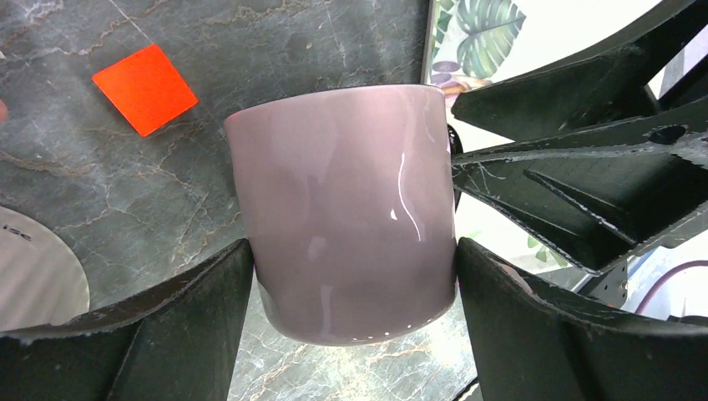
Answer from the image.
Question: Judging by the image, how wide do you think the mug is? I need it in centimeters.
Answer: Approximately 7.7 cm.

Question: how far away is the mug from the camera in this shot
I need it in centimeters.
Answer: Its depth is about 11.2 cm.

